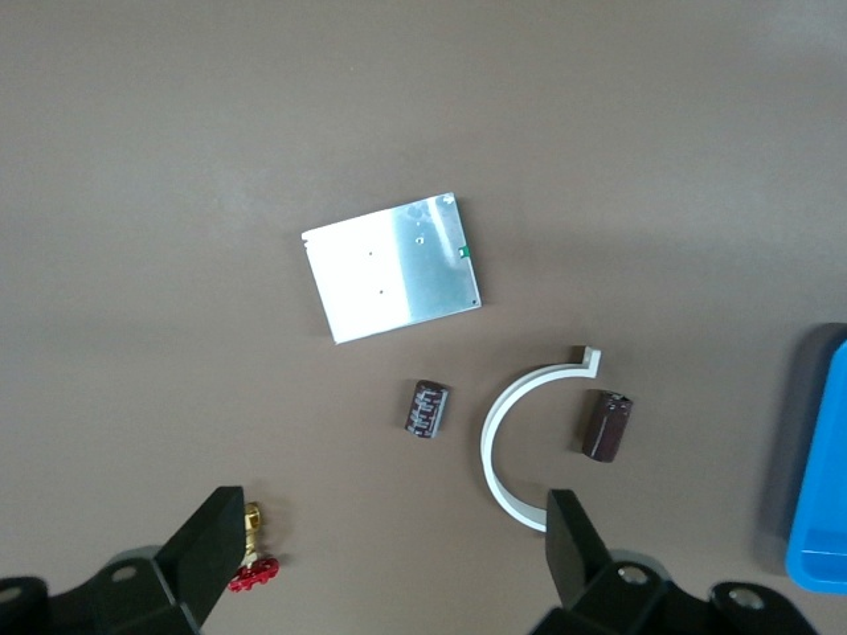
From one end to the other, the brown electrolytic capacitor at x=613, y=409 is roughly 6.5 cm.
Width-wise, the shiny metal plate at x=389, y=267 comes in at 12.8 cm.
Relative to the camera, the brown electrolytic capacitor at x=613, y=409 sits at a depth of 46.4 cm.
In camera coordinates, the shiny metal plate at x=389, y=267 has a depth of 42.9 cm.
